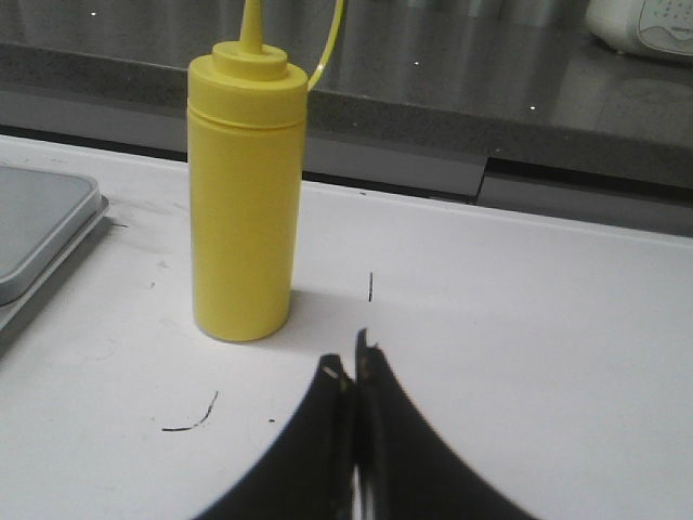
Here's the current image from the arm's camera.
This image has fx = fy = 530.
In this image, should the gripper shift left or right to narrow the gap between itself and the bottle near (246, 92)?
left

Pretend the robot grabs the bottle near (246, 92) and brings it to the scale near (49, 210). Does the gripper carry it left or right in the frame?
left

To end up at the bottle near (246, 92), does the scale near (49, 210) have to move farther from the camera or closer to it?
closer

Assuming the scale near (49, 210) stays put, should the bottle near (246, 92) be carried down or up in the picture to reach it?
down

